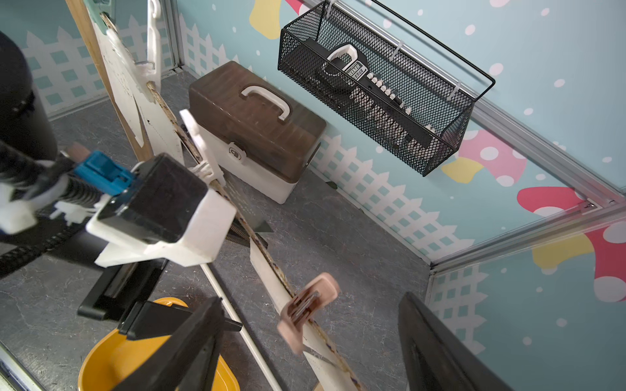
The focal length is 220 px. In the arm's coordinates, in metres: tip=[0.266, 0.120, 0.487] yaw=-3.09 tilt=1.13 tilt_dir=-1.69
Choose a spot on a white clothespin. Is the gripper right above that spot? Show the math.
White clothespin: at (144, 71)
Spot straight below the gripper: (285, 325)
Offset right in the image: about -0.137 m
Offset up in the image: about 0.170 m
Image right, in the arm's axes = (cos(yaw), sin(yaw)) = (cos(-3.09), sin(-3.09)) = (-0.999, -0.052)
Image up, in the arm's axes = (-sin(yaw), cos(yaw)) = (0.052, -0.999)
Move = offset right * image right + offset up * image up = -0.137 * (-0.999, -0.052) + 0.170 * (0.052, -0.999) = (0.146, -0.163) m
Target = tip + move = (0.266, 0.120) + (0.146, -0.163) = (0.412, -0.043) m
Length of the move = sqrt(0.146^2 + (-0.163)^2) = 0.219 m
Lined up (within 0.02 m)? 0.219 >= 0.02, so no
